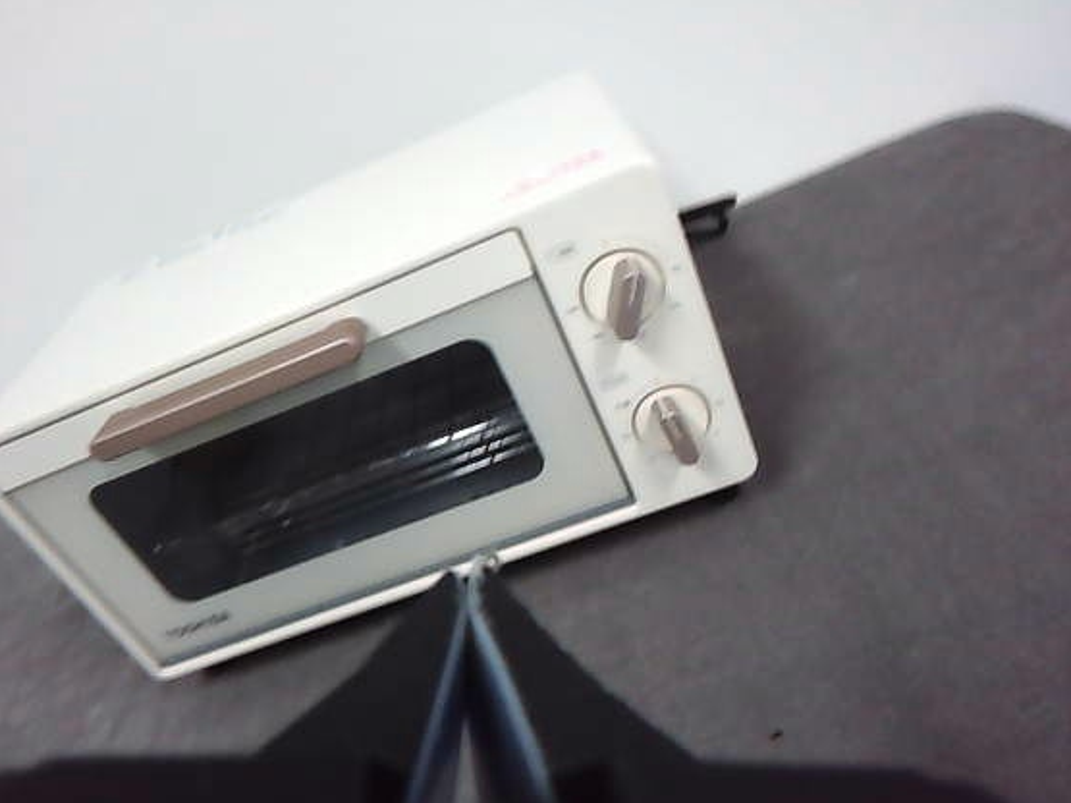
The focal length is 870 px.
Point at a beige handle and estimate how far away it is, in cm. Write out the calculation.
Pixel: (336, 346)
Edges: (92, 445), (363, 334)
Apparent size = sqrt((363 - 92)^2 + (445 - 334)^2) = 293 px
Physical size: about 13.2 cm
Depth = focal length * physical size / apparent size = 870 * 13.2 / 293 = 39.2 cm
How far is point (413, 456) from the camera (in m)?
0.439
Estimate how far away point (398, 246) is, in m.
0.394
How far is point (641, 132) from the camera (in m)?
0.745
